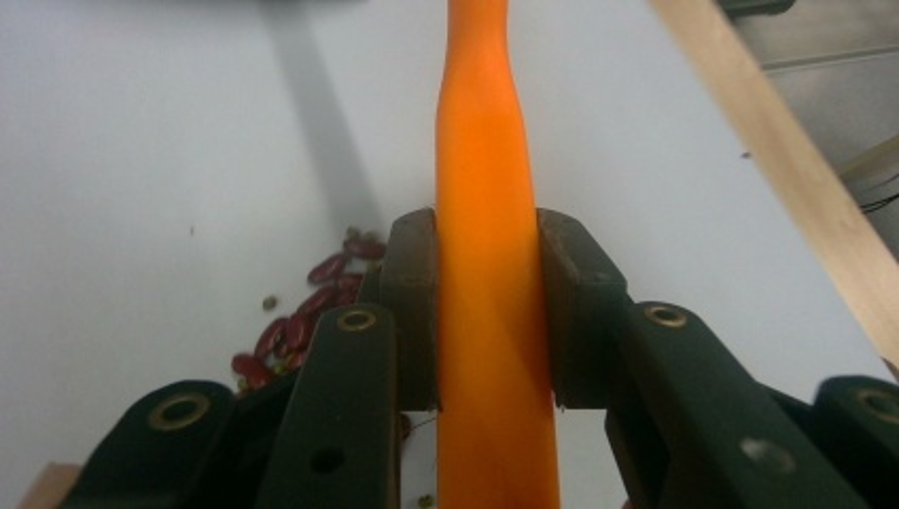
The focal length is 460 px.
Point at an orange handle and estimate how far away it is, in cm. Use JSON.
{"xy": [497, 471], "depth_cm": 7.9}
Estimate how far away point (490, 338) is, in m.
0.09
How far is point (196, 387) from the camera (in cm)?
6.4
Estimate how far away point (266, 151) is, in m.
0.18
